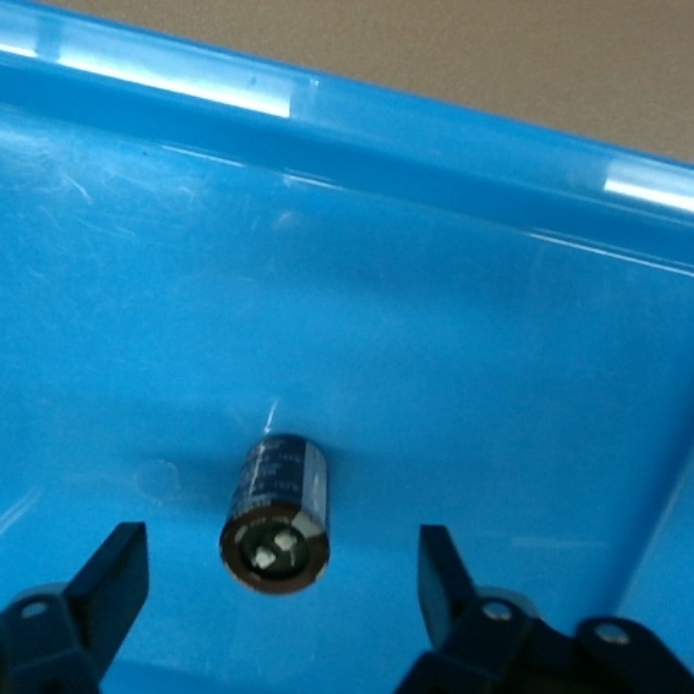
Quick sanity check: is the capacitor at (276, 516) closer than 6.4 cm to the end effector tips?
Yep

